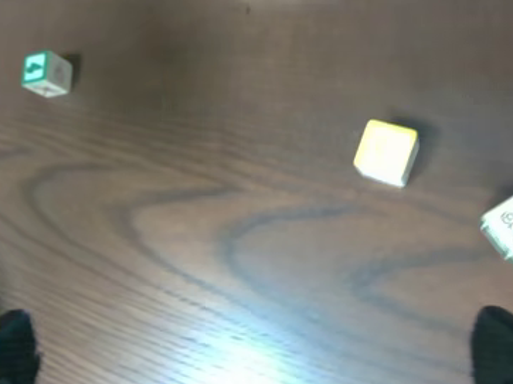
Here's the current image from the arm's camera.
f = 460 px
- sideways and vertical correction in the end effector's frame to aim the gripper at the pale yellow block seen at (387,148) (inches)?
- Move the gripper 3.2 in to the right and 1.0 in down.
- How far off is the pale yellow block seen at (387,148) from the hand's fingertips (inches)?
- Close to 7.9 in.
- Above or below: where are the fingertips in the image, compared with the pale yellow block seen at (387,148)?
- The fingertips appear below the pale yellow block seen at (387,148) in the image.
